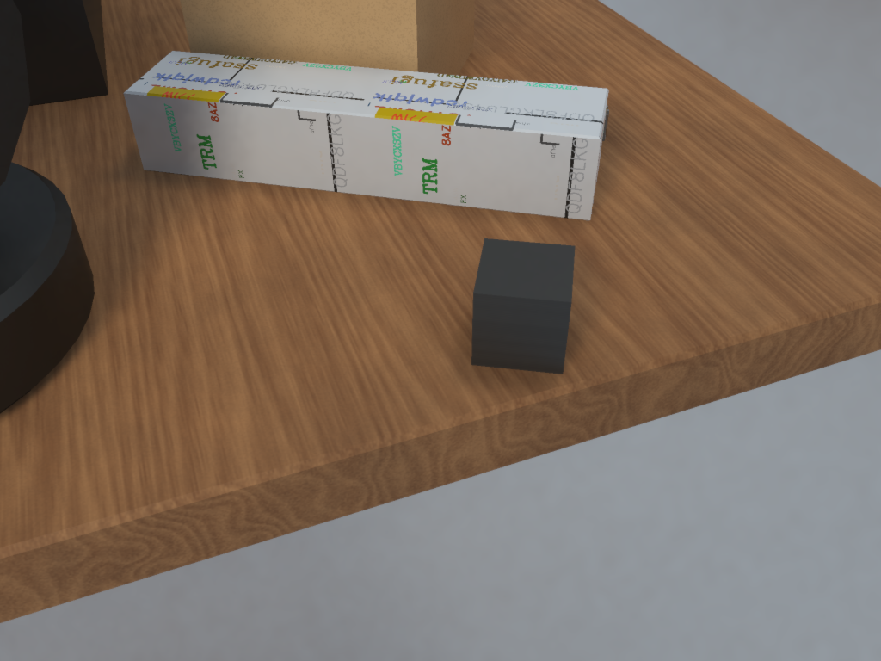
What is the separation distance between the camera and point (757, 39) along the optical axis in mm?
2868

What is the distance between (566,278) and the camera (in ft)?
0.84

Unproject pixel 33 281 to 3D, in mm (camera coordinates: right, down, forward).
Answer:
(-122, -15, 253)

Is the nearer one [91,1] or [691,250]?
[691,250]

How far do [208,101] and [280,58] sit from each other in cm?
5.1

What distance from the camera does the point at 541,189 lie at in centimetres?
32.9

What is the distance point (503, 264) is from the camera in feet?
0.86

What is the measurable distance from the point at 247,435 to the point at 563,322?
100 millimetres

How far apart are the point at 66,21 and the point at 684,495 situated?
1.23 metres

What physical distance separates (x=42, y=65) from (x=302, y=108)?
0.16 m

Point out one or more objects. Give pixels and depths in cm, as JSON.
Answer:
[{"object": "block", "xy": [522, 305], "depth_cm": 25.2}]

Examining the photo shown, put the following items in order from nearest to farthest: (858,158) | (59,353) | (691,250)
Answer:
1. (59,353)
2. (691,250)
3. (858,158)

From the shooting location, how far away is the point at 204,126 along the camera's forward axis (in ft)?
1.13

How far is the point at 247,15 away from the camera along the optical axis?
1.192 feet

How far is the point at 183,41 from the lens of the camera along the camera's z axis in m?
0.48

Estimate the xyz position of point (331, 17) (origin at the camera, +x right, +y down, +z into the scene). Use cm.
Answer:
(-4.6, -13.1, 35.4)

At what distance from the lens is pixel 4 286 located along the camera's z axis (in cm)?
24.7

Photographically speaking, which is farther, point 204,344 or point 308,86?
point 308,86
